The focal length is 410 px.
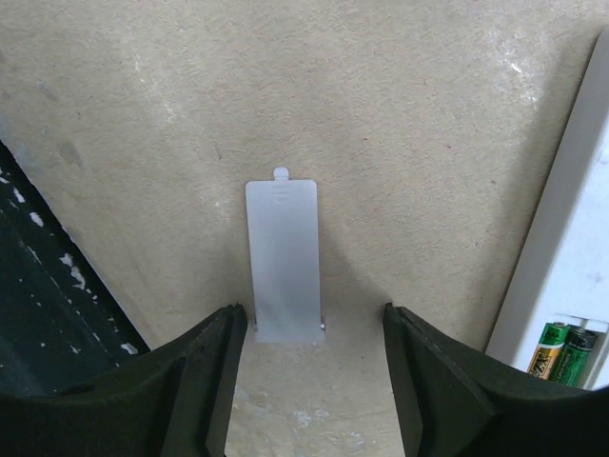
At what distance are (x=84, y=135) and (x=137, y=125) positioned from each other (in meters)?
0.02

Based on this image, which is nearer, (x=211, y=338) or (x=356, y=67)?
(x=211, y=338)

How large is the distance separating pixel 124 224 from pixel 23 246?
0.123 feet

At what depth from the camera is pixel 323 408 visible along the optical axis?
16.7 centimetres

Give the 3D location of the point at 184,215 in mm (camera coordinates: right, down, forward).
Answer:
(-42, -4, 146)

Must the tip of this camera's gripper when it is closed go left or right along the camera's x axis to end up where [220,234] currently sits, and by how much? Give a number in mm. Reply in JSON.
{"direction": "left", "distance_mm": 33}

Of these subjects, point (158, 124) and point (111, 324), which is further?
point (111, 324)

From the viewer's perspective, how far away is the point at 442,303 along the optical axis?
0.15 metres

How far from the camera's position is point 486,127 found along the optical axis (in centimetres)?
13.2

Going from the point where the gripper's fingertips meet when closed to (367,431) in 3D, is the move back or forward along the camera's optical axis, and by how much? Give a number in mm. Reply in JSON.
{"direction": "forward", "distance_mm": 22}

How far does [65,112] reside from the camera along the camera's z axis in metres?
0.14

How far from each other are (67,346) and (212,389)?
0.09 meters

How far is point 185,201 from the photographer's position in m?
0.14

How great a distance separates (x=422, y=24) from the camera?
4.89 inches

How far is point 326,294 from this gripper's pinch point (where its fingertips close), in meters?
0.008

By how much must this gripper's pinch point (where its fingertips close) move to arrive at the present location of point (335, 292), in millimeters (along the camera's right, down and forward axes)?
(8, -5, 4)

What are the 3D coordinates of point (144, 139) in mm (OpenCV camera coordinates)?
(-53, -29, 139)

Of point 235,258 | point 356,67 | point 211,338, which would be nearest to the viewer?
point 211,338

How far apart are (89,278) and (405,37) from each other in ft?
0.45

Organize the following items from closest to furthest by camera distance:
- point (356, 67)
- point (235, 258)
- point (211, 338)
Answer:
point (211, 338) < point (356, 67) < point (235, 258)

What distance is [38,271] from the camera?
0.15 metres

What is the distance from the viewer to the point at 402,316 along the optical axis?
0.403 feet

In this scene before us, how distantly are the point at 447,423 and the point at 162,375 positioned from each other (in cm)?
5.5

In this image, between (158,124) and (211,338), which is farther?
(158,124)

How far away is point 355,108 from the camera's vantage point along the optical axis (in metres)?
0.13

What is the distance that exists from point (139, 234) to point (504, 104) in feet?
0.43

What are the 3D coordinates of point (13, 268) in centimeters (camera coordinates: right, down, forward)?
(-10.5, 1.4, 15.2)
